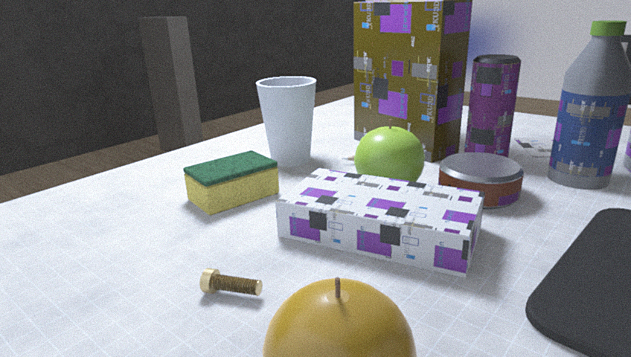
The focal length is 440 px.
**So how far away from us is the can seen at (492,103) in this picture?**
51.8 cm

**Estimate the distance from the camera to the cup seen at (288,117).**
55.4 cm

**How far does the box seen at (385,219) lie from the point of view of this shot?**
36.0 cm

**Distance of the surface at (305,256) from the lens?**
38.2 cm

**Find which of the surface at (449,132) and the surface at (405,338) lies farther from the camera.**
The surface at (449,132)

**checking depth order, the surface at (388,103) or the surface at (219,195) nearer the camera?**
The surface at (219,195)

